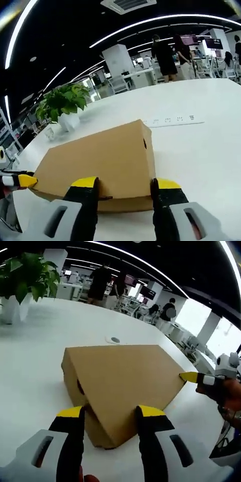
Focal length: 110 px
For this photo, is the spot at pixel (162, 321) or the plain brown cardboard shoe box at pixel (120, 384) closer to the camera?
the plain brown cardboard shoe box at pixel (120, 384)
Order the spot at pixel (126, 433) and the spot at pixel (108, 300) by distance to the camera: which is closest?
the spot at pixel (126, 433)
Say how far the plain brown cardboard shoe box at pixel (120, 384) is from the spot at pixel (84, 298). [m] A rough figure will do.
~3.0 m
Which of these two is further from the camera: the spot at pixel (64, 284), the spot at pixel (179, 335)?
the spot at pixel (179, 335)
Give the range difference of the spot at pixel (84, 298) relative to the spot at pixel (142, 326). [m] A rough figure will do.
~1.5 m
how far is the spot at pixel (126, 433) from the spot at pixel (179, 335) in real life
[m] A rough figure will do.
~5.2 m
